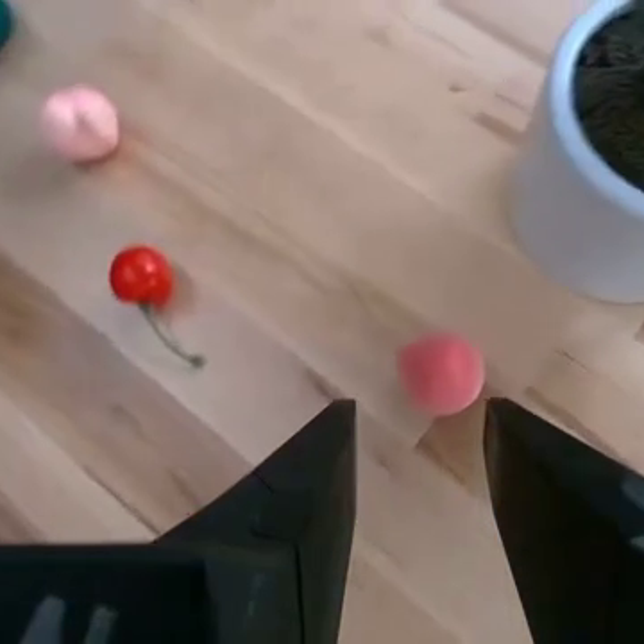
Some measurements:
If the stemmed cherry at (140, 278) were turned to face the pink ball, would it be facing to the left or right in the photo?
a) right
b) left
a
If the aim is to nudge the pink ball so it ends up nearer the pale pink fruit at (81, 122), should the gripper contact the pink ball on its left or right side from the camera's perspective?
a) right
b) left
a
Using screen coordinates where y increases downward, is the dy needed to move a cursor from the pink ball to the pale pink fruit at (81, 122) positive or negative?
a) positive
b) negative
b
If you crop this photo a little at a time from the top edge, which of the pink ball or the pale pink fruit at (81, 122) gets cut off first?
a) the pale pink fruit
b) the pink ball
a
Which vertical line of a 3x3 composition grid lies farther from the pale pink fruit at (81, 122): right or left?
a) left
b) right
b
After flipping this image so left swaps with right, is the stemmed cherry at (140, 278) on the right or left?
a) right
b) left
a
